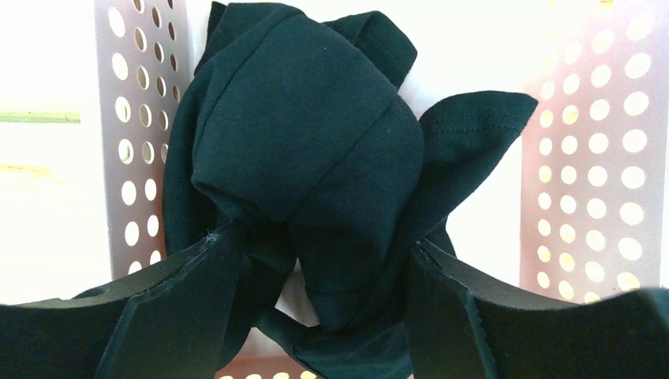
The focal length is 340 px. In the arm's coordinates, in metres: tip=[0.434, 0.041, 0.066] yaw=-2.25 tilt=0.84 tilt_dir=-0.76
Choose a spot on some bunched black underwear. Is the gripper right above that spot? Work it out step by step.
Bunched black underwear: at (315, 134)
Where the gripper would land: (317, 232)
Error right in the image ≈ -0.003 m
Error up in the image ≈ 0.037 m
Image right, in the arm's axes = (cos(yaw), sin(yaw)) = (cos(-2.25), sin(-2.25)) = (-0.628, -0.778)
Image up, in the arm's axes = (-sin(yaw), cos(yaw)) = (0.778, -0.628)
Move = error right · image right + error up · image up = -0.003 · (-0.628, -0.778) + 0.037 · (0.778, -0.628) = (0.031, -0.021) m
Target = tip + move = (0.434, 0.041) + (0.031, -0.021) = (0.465, 0.020) m
Distance to move = √(0.031² + (-0.021)²) = 0.037 m
Lined up (within 0.02 m)? 0.037 ≥ 0.02, so no
